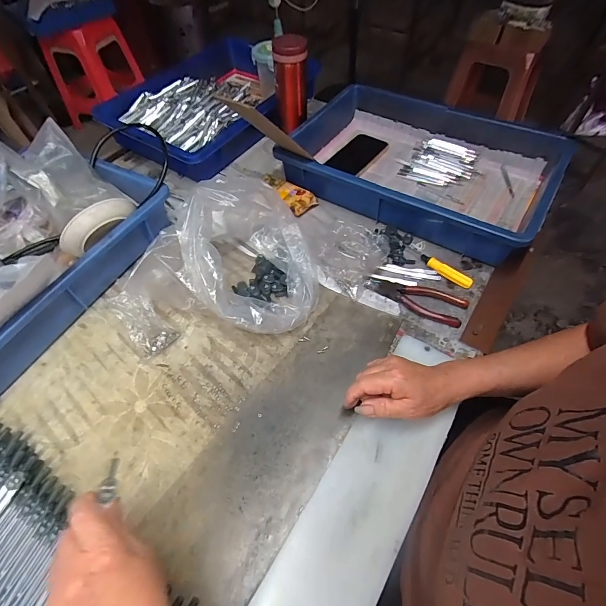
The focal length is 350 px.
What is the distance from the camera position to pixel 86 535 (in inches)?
10.00

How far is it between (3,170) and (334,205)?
0.491m

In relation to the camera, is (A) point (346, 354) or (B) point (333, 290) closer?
(A) point (346, 354)

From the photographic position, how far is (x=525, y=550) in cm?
22.6

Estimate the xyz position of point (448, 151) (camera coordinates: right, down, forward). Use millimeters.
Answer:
(269, -279, 642)

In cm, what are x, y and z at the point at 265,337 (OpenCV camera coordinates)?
(-5.2, 4.7, 47.8)

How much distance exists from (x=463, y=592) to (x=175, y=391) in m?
0.349

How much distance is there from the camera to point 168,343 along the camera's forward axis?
0.477 m

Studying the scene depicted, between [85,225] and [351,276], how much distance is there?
0.375m

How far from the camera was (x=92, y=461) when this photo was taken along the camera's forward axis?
1.299 ft

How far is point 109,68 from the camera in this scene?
177.4 centimetres

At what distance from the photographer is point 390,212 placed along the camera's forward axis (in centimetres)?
55.0

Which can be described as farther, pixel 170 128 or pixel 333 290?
pixel 170 128

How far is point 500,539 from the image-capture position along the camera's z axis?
24.2 centimetres

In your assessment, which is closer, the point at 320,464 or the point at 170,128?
the point at 320,464

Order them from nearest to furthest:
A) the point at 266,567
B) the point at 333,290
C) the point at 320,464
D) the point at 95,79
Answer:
the point at 266,567 → the point at 320,464 → the point at 333,290 → the point at 95,79

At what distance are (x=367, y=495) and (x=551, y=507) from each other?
0.171 metres

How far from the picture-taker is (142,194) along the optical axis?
578mm

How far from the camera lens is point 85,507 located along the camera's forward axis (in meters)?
0.270

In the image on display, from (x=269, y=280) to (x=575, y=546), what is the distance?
42.5 cm

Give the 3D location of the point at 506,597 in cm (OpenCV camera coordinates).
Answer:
(12.7, 18.3, 21.7)

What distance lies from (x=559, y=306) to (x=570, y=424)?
3.560 feet

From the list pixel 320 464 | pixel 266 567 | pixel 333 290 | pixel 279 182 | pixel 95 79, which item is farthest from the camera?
pixel 95 79
